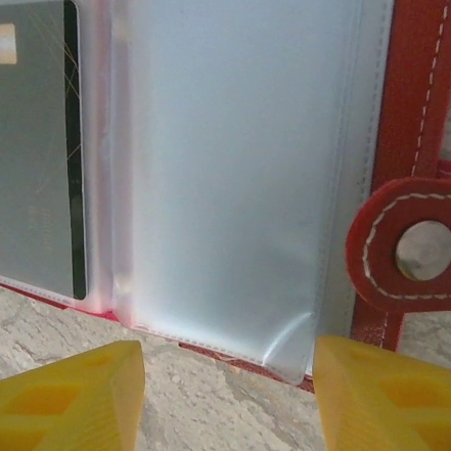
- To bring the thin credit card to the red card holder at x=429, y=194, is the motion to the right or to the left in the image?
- right
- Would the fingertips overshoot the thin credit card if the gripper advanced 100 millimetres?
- yes
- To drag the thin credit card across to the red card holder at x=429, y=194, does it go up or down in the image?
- down
